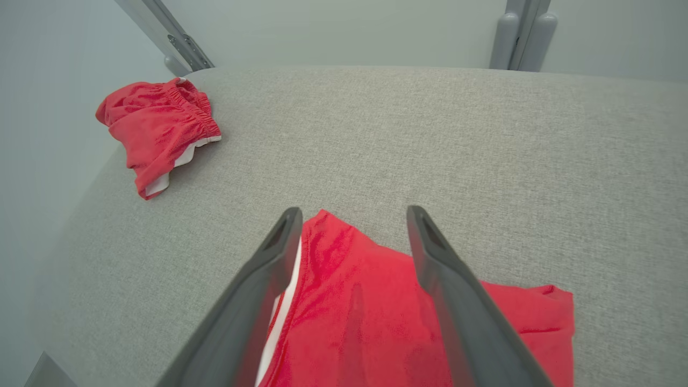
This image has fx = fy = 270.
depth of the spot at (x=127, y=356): 26.9 cm
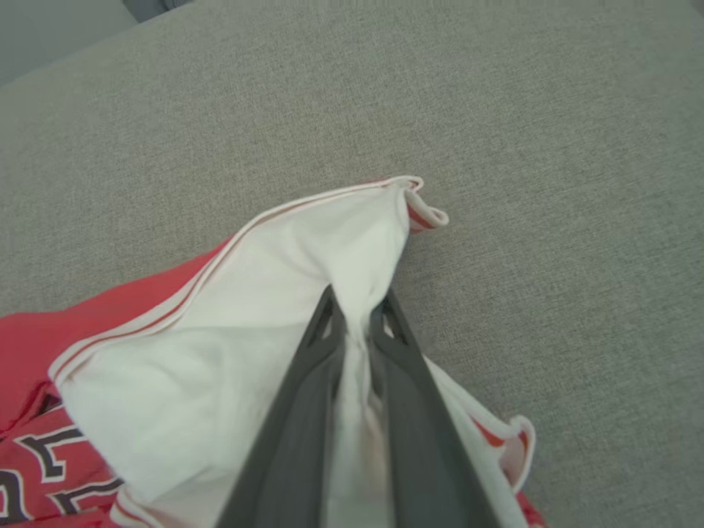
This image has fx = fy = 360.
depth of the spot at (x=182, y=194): 20.7 cm
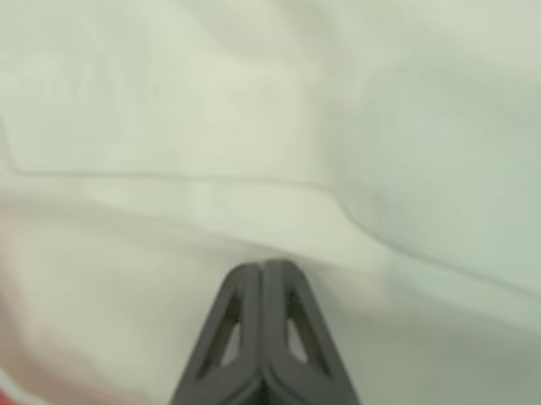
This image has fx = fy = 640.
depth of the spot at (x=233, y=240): 10.2 cm
